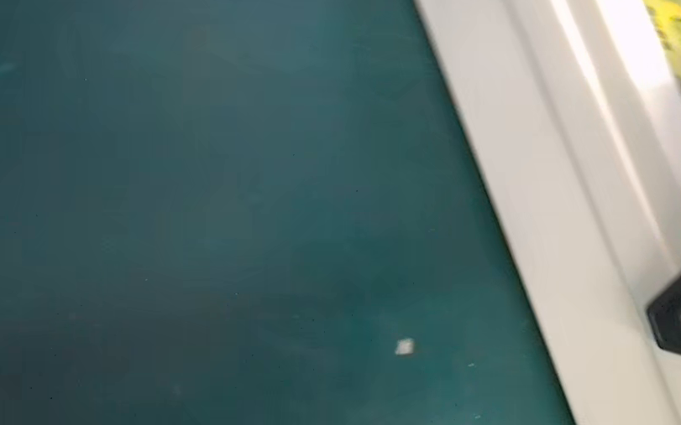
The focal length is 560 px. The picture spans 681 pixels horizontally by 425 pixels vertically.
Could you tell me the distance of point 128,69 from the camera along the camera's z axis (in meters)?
0.216

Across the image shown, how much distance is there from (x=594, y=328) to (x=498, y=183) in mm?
71

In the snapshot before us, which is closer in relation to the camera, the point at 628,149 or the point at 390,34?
the point at 628,149

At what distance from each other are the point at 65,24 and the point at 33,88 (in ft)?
0.079

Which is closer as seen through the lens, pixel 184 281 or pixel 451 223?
pixel 184 281

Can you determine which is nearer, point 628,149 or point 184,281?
point 628,149

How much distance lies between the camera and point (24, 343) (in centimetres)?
18.0

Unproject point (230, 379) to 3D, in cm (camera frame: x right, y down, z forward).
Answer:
(-3.1, 4.9, 18.9)

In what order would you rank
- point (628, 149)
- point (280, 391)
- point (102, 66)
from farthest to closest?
point (102, 66)
point (280, 391)
point (628, 149)

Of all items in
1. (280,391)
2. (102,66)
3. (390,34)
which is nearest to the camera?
(280,391)

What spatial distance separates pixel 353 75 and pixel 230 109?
5.2 centimetres

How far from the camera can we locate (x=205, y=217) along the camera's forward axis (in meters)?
0.205

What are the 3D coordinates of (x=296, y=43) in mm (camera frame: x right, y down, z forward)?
(-14, -62, 239)

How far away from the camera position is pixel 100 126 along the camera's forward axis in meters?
0.206

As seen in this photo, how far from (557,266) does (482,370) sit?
48 millimetres

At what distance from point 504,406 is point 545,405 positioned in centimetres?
2.0

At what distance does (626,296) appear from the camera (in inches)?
6.84

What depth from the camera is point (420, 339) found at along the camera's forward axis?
0.210 m

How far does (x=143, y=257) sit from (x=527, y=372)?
14.2 centimetres

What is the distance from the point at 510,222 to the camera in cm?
23.0

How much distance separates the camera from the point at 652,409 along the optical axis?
0.562 ft

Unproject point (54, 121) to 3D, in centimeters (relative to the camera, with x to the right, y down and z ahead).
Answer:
(-8.1, -2.5, 20.3)

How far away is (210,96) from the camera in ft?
0.723
